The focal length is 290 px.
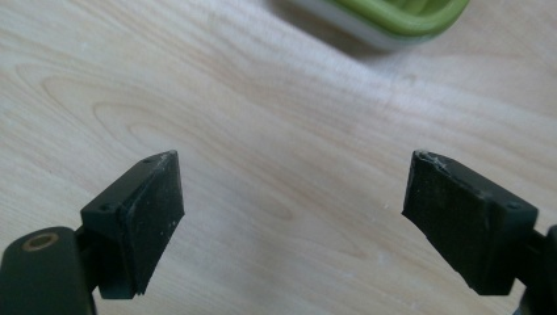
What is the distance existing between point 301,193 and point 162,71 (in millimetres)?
101

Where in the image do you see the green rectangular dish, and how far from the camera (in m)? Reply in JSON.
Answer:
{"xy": [386, 17], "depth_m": 0.112}

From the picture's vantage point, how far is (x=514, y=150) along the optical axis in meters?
0.156

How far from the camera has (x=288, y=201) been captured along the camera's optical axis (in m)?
0.164

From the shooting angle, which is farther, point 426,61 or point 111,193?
point 426,61

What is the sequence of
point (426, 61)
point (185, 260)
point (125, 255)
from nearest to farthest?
1. point (125, 255)
2. point (426, 61)
3. point (185, 260)

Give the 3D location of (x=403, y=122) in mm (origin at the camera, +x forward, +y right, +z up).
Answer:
(154, 68, 19)

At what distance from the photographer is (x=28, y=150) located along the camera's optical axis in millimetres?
161

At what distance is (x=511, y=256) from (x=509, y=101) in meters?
0.122

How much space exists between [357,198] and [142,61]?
0.459 feet

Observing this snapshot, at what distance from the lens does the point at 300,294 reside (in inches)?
6.86

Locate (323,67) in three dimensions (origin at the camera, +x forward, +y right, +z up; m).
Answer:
(0.150, 0.024, 0.047)

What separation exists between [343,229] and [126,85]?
14.5 cm

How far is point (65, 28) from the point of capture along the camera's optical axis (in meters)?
0.149

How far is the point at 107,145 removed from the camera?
160mm

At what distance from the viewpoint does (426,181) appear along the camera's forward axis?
8.9 centimetres

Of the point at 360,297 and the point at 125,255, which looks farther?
the point at 360,297

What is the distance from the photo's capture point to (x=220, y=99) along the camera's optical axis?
0.154 meters
